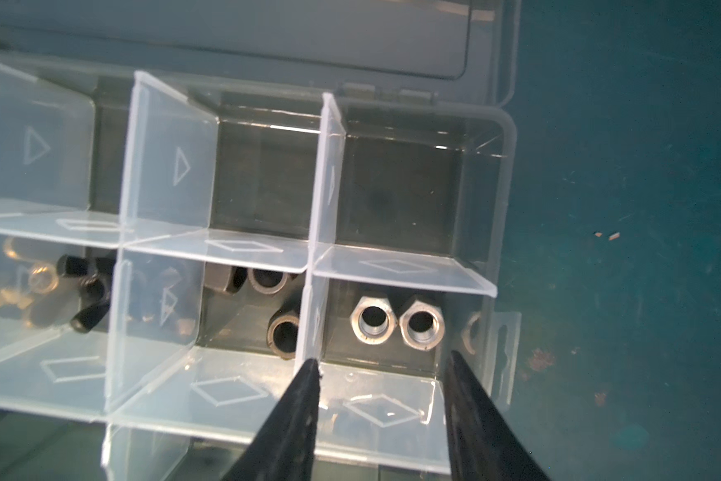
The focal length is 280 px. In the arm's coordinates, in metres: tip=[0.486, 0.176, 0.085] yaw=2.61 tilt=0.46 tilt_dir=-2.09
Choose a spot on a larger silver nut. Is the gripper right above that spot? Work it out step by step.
Larger silver nut: pixel (374, 321)
Where the gripper would land: (378, 325)
Gap right in the image ~ -0.002 m
Gap up in the image ~ 0.000 m
Image right, in the arm's axes = (cos(yaw), sin(yaw)) = (cos(2.61), sin(2.61)) = (-0.862, 0.507)
Image up, in the arm's axes = (-sin(yaw), cos(yaw)) = (-0.507, -0.862)
Move = gap right * image right + gap up * image up = -0.002 * (-0.862, 0.507) + 0.000 * (-0.507, -0.862) = (0.002, -0.001) m
Goal = tip + move = (0.486, 0.176) + (0.002, -0.001) = (0.488, 0.175) m
Length of the move = sqrt(0.002**2 + (-0.001)**2) = 0.002 m
Lined up (within 0.02 m)? 0.002 < 0.02, so yes
